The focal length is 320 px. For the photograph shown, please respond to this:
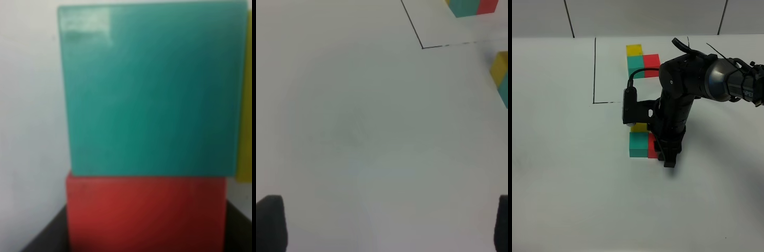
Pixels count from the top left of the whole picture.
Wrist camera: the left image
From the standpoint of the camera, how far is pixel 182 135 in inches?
3.24

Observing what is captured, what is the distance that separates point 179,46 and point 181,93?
0.44 inches

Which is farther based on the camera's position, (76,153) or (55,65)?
(55,65)

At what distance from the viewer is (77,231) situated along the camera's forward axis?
0.304 ft

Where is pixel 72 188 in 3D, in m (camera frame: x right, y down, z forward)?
(-0.015, 0.017, 0.088)

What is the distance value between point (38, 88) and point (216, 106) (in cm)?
6.0

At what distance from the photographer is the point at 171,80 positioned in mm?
78

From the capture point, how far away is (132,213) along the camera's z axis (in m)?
0.090

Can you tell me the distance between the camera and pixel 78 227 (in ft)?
0.303

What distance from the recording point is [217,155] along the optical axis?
84 millimetres

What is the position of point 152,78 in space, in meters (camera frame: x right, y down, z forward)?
(0.006, -0.012, 0.078)

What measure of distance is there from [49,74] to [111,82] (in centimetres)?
3.7

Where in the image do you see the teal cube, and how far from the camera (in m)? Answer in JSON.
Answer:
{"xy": [151, 89], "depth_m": 0.079}

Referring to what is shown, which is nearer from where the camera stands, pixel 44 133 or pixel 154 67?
pixel 154 67

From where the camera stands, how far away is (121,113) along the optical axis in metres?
0.081

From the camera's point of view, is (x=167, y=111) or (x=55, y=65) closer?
(x=167, y=111)

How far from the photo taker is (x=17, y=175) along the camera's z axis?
0.387ft
